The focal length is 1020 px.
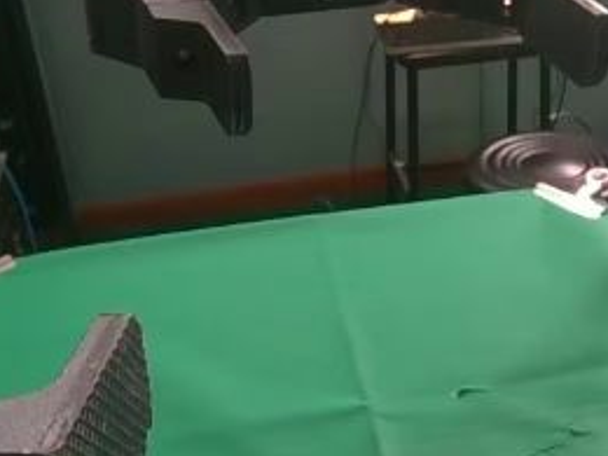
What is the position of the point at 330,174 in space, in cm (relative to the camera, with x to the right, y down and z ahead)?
(7.7, -13.7, 268.7)

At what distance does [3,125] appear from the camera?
2.322m

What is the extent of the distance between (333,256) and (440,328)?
143mm

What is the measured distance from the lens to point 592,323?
0.754m

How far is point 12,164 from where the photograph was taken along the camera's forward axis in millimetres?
2367

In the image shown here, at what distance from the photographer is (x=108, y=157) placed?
2.608 meters

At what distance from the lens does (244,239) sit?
0.921 m

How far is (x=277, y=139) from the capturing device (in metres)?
2.629

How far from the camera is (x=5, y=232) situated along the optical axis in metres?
2.211

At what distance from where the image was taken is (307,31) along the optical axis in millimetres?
2504

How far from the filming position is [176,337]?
2.621 ft

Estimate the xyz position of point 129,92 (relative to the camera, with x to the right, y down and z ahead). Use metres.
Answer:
(-0.410, -0.323, 2.536)

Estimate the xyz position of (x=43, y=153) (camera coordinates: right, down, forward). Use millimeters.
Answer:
(-571, -162, 2352)

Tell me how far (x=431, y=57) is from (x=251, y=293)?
142.2 centimetres

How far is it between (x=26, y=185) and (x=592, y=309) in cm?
182.9
